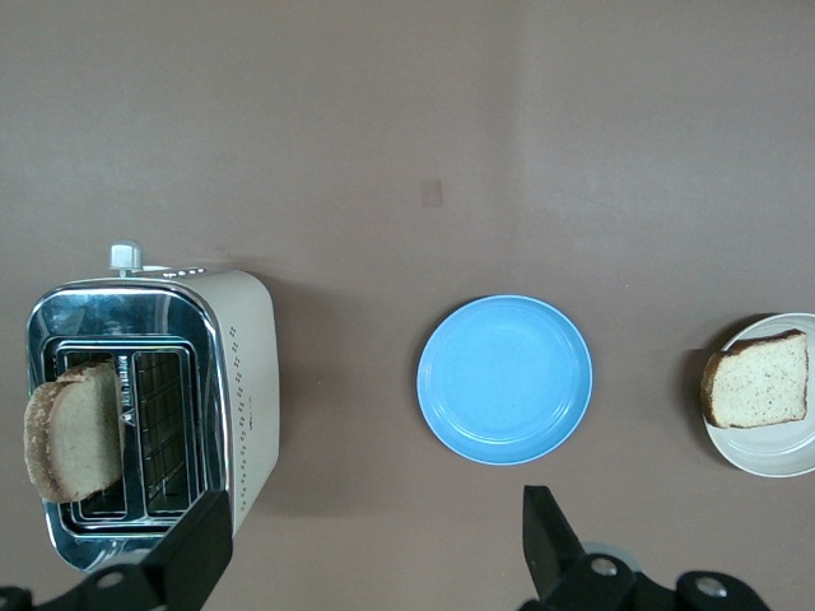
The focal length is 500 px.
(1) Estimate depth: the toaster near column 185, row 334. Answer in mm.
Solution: Depth: 377 mm.
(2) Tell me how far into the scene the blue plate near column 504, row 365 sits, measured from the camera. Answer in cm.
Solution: Around 57 cm.
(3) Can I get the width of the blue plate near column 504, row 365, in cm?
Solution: Something like 20 cm.
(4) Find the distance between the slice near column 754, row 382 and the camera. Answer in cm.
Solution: Close to 55 cm.
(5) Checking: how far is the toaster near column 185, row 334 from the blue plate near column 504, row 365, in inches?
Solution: Best guess: 13 in.
